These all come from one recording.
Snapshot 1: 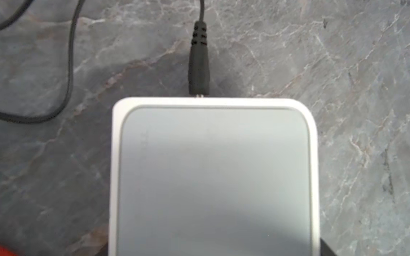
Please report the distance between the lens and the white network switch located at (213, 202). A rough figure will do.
3 inches
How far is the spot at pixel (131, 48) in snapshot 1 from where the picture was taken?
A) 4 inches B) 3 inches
A)
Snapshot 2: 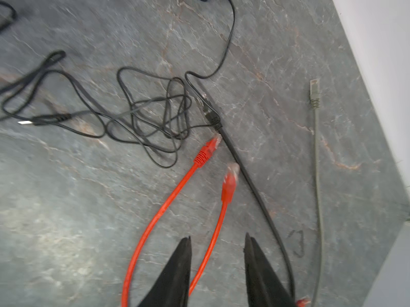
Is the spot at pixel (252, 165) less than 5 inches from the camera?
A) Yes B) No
B)
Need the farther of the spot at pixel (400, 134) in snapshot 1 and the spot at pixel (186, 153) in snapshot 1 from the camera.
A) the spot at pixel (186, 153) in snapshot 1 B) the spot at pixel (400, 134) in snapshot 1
B)
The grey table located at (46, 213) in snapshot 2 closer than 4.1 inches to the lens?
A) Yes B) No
B)
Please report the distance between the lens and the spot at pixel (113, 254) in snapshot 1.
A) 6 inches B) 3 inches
B)
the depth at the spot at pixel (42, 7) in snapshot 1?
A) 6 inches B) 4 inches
B)
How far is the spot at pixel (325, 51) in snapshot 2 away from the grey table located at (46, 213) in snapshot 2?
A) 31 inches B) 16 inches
B)
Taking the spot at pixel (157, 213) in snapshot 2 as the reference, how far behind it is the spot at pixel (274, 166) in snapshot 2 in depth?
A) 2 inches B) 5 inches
A)
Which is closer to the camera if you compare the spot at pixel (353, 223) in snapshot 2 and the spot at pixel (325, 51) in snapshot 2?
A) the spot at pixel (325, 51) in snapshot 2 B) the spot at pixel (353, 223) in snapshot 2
A)
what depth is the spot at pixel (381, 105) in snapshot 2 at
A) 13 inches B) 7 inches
A)
